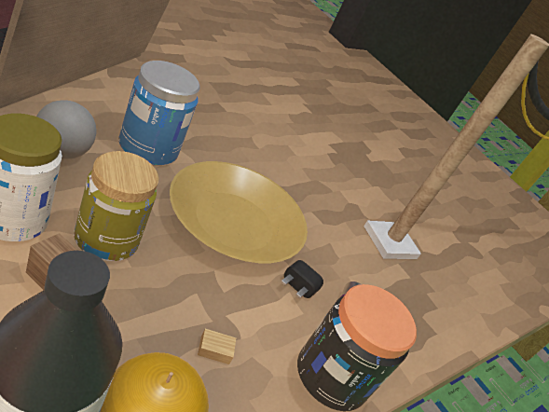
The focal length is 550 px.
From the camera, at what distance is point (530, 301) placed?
0.810m

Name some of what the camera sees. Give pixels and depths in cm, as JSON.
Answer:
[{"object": "jar", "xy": [356, 348], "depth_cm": 47.5}, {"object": "plug", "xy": [303, 279], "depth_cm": 61.5}]

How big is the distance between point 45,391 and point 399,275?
1.734 ft

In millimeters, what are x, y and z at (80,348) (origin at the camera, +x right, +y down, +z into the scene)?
(-102, 75, 287)

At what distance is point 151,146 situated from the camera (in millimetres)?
669

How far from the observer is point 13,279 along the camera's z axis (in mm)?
495

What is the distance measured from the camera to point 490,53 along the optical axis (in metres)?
1.739

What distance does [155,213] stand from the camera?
0.631m

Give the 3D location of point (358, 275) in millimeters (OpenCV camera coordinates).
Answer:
(107, 89, 695)

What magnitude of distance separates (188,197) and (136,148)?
3.54 inches

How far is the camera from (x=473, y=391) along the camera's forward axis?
1.798 meters

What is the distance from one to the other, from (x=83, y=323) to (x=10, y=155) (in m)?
0.235

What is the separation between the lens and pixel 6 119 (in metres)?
0.482

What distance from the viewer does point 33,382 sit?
11.17 inches

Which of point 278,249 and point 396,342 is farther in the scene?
point 278,249

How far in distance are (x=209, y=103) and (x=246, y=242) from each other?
311 millimetres

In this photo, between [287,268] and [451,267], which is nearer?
[287,268]

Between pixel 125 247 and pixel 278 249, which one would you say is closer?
pixel 125 247
